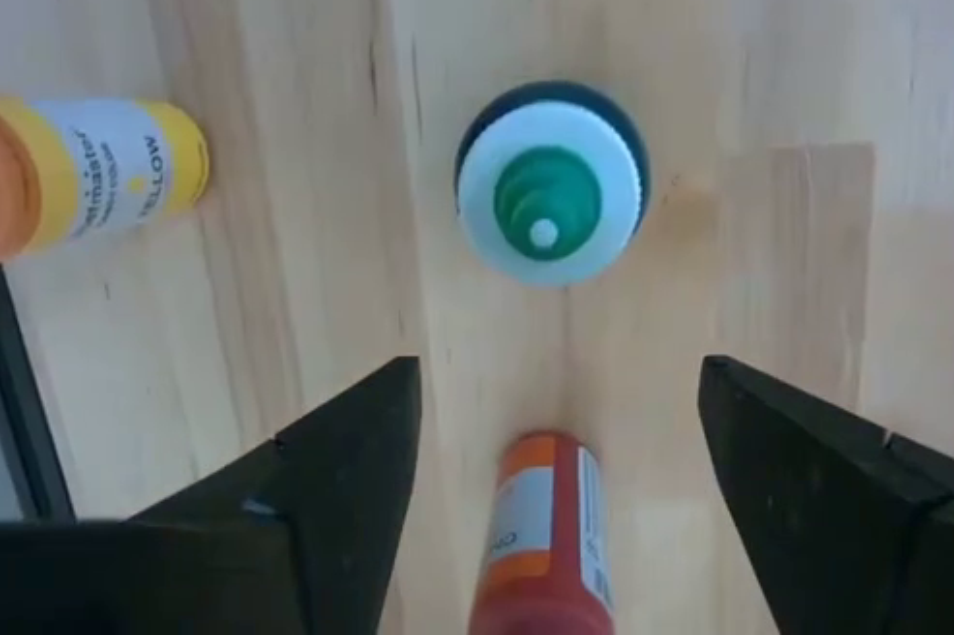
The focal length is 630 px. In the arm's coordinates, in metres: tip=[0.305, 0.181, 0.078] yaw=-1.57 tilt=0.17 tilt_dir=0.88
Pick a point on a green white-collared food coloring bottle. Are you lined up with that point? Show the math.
Green white-collared food coloring bottle: at (550, 182)
Going straight down, the gripper lands at: (590, 276)
Offset right in the image ≈ -0.008 m
Offset up in the image ≈ 0.033 m
Image right, in the arm's axes = (cos(yaw), sin(yaw)) = (cos(-1.57), sin(-1.57)) = (0.001, -1.000)
Image up, in the arm's axes = (-sin(yaw), cos(yaw)) = (1.000, 0.001)
Move = offset right * image right + offset up * image up = -0.008 * (0.001, -1.000) + 0.033 * (1.000, 0.001) = (0.033, 0.008) m
Target = tip + move = (0.305, 0.181) + (0.033, 0.008) = (0.338, 0.189) m
Distance to move = sqrt(0.033^2 + 0.008^2) = 0.034 m
Lined up (within 0.02 m)? 0.034 >= 0.02, so no
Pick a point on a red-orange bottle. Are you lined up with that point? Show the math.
Red-orange bottle: at (544, 531)
Going straight down, the gripper lands at: (590, 276)
Offset right in the image ≈ -0.008 m
Offset up in the image ≈ -0.055 m
Image right, in the arm's axes = (cos(yaw), sin(yaw)) = (cos(-1.57), sin(-1.57)) = (0.001, -1.000)
Image up, in the arm's axes = (-sin(yaw), cos(yaw)) = (1.000, 0.001)
Move = offset right * image right + offset up * image up = -0.008 * (0.001, -1.000) + (-0.055) * (1.000, 0.001) = (-0.055, 0.008) m
Target = tip + move = (0.305, 0.181) + (-0.055, 0.008) = (0.250, 0.189) m
Distance to move = sqrt((-0.055)^2 + 0.008^2) = 0.056 m
Lined up (within 0.02 m)? 0.056 >= 0.02, so no
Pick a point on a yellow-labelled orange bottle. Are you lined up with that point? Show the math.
Yellow-labelled orange bottle: at (66, 167)
Going straight down, the gripper lands at: (590, 276)
Offset right in the image ≈ -0.112 m
Offset up in the image ≈ 0.036 m
Image right, in the arm's axes = (cos(yaw), sin(yaw)) = (cos(-1.57), sin(-1.57)) = (0.001, -1.000)
Image up, in the arm's axes = (-sin(yaw), cos(yaw)) = (1.000, 0.001)
Move = offset right * image right + offset up * image up = -0.112 * (0.001, -1.000) + 0.036 * (1.000, 0.001) = (0.036, 0.112) m
Target = tip + move = (0.305, 0.181) + (0.036, 0.112) = (0.341, 0.293) m
Distance to move = sqrt(0.036^2 + 0.112^2) = 0.118 m
Lined up (within 0.02 m)? 0.118 >= 0.02, so no
